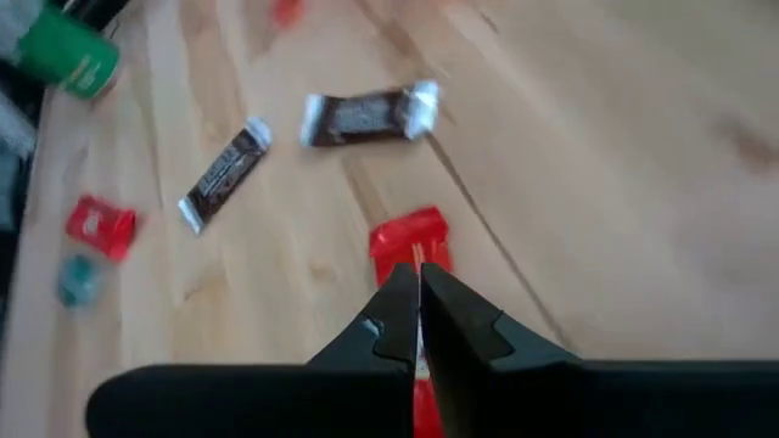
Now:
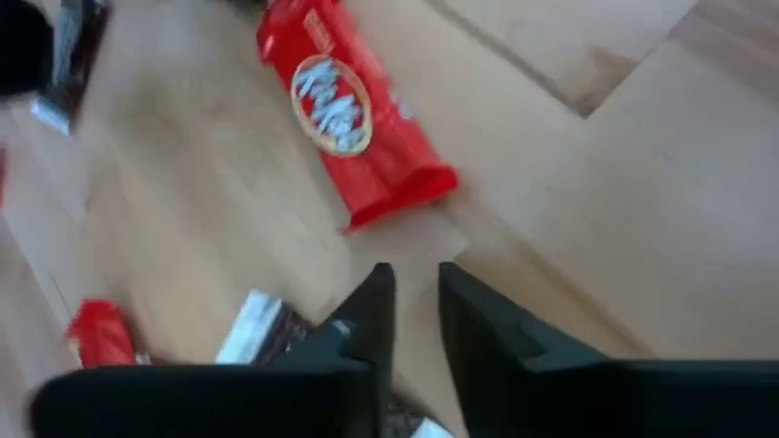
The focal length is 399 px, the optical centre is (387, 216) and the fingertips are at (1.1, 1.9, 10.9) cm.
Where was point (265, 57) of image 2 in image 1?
[371, 253]
